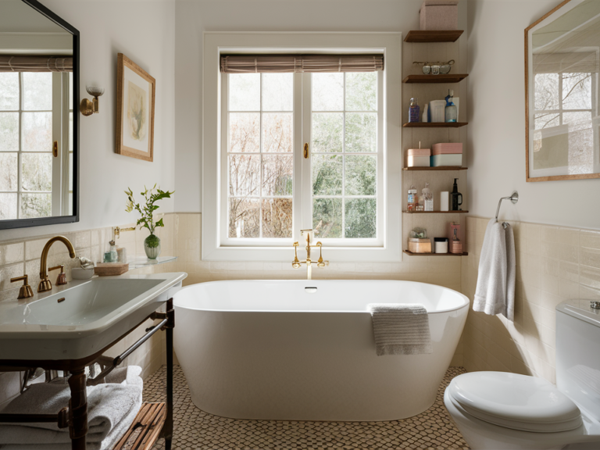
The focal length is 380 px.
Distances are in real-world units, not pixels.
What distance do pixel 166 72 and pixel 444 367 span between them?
2.75 m

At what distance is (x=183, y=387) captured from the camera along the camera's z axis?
2.55 metres

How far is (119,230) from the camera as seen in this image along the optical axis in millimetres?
2178

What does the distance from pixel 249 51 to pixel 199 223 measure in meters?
1.40

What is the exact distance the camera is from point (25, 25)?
1489mm

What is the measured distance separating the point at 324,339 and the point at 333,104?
190cm

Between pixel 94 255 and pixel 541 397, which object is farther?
pixel 94 255

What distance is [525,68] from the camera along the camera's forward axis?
2088 millimetres

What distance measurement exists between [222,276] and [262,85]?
1.54 metres

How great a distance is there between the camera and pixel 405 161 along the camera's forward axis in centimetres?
292

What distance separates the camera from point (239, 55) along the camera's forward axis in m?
3.04

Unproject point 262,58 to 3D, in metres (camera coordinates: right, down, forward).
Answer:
(-0.29, -1.30, 2.99)

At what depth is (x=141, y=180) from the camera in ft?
8.30

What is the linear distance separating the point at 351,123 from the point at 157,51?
152 cm

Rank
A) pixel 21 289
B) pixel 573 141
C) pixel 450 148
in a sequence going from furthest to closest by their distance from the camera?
1. pixel 450 148
2. pixel 573 141
3. pixel 21 289

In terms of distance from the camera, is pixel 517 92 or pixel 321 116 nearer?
pixel 517 92

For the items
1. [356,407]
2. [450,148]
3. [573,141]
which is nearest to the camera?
[573,141]

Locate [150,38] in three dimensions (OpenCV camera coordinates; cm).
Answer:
(-101, -127, 263)

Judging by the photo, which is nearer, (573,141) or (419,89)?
(573,141)

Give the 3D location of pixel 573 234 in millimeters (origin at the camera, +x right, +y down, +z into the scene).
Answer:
(1274, 45, 1735)

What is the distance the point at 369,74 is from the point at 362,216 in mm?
1136

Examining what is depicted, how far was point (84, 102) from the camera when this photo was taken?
185 cm

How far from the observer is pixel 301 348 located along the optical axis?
2000 millimetres
